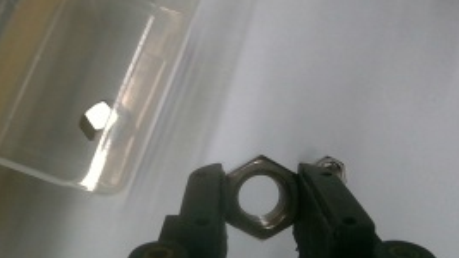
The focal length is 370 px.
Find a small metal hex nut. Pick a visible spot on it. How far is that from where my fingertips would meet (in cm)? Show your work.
Where the fingertips would meet: at (259, 193), depth ~ 11.2 cm
Small metal hex nut: at (258, 226), depth ~ 9.4 cm
Forward = object depth - fingertip depth = 9.4 - 11.2 = -1.8 cm
Right of the fingertips ~ -0.2 cm
Down from the fingertips ~ 0.7 cm
Distance = sqrt(forward**2 + right**2 + down**2) = sqrt((-1.8)**2 + (-0.2)**2 + 0.7**2) = 1.9 cm
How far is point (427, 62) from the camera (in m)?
0.256
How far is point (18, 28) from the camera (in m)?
0.203
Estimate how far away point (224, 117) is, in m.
0.232
